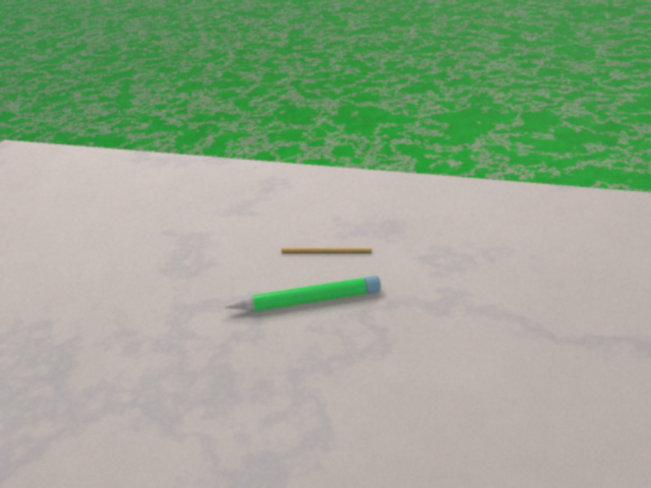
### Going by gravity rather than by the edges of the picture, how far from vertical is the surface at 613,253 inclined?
90°

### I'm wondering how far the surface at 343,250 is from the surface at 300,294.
6.0 cm

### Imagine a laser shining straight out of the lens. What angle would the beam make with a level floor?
31°

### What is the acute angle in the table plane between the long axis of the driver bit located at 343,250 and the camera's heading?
79°

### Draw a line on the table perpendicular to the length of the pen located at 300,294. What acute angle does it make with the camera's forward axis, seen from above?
8°

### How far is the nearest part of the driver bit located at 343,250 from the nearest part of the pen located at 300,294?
3.7 cm

